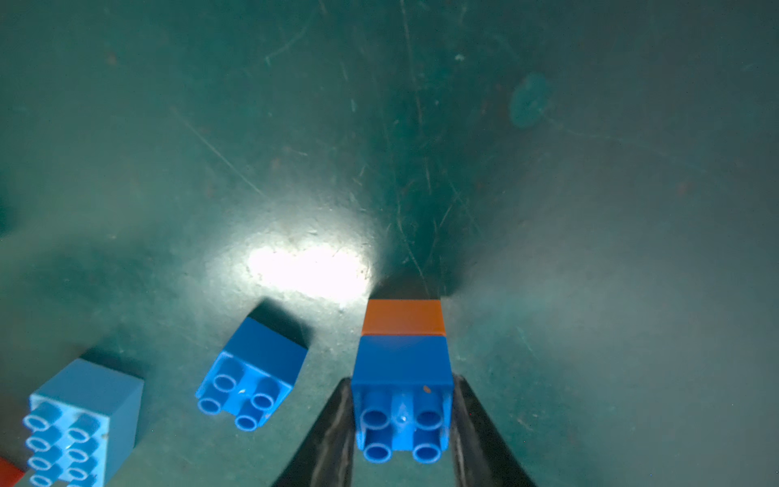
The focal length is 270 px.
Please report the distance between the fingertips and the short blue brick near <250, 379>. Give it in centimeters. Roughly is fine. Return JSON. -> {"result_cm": 6}
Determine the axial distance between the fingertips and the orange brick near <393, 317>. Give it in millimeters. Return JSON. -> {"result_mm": 24}
